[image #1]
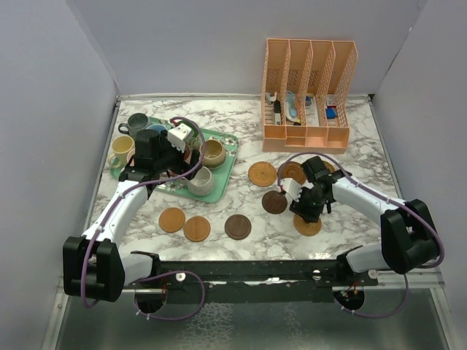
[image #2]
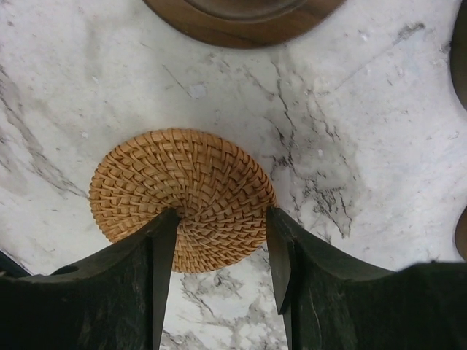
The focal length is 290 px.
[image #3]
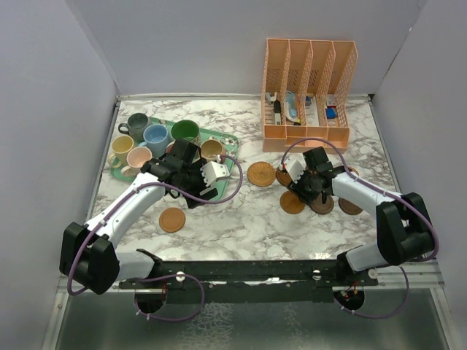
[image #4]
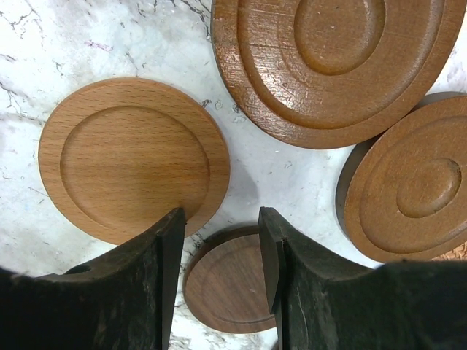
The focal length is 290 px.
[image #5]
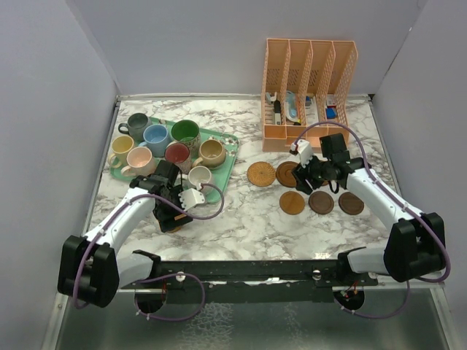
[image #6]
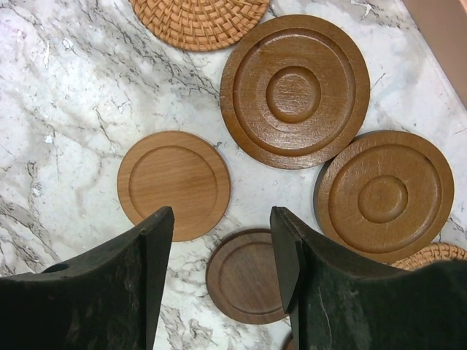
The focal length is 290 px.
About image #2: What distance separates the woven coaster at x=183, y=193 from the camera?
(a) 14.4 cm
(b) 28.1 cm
a
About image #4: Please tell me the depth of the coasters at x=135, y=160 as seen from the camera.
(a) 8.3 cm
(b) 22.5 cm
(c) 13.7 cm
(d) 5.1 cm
c
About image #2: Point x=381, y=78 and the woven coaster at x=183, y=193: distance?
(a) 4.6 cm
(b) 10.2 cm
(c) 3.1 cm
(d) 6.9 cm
b
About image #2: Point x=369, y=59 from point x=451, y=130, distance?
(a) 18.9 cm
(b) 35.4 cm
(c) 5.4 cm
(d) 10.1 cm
c
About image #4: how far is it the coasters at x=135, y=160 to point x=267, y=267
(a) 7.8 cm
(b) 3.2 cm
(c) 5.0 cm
a
